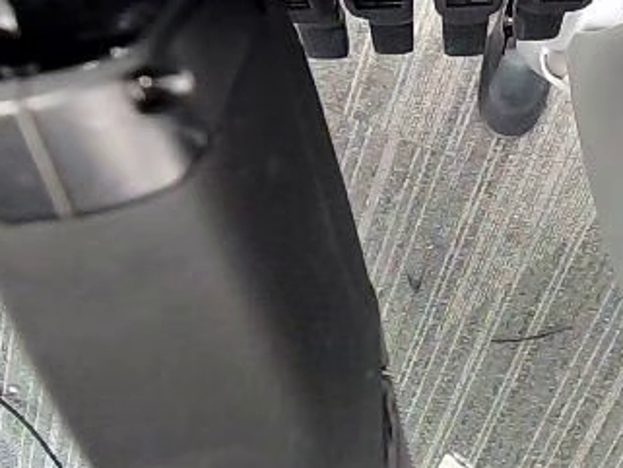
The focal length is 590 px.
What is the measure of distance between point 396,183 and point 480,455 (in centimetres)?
36.6

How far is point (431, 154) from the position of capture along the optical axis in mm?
617

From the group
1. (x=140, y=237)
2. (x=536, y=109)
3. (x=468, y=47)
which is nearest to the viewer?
(x=140, y=237)

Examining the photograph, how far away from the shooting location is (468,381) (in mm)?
715

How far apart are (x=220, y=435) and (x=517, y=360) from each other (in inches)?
26.92

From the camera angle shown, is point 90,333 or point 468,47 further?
point 468,47

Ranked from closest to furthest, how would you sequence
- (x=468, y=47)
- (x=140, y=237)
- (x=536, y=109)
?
(x=140, y=237) → (x=468, y=47) → (x=536, y=109)

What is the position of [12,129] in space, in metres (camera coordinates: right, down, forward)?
(-0.021, -0.008, 0.046)

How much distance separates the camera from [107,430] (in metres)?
0.060

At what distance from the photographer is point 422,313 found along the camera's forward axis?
2.289 feet

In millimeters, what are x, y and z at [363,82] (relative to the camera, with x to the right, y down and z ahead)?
(53, -159, 607)

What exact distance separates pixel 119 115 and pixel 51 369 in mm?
24

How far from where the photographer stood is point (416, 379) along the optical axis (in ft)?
2.412

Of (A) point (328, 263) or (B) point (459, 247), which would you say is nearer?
(A) point (328, 263)

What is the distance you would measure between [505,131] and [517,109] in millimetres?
29

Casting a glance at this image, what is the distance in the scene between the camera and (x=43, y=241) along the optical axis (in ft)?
0.166

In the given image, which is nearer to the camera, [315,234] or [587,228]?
[315,234]

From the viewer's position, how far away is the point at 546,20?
4.50 inches

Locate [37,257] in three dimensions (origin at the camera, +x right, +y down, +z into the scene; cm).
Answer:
(-2.1, 0.1, 5.1)

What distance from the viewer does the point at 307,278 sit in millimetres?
62

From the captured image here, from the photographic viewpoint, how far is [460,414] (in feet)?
2.415
